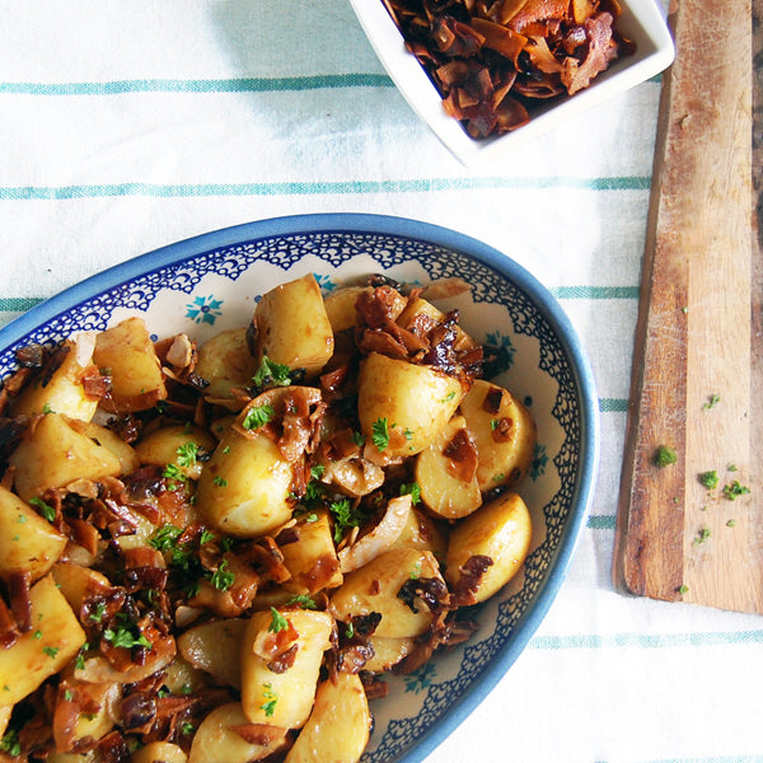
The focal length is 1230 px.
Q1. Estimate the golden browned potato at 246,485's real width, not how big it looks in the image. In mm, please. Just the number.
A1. 31

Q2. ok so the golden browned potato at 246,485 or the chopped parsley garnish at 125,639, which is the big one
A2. golden browned potato

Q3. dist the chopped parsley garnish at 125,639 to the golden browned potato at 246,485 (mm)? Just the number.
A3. 64

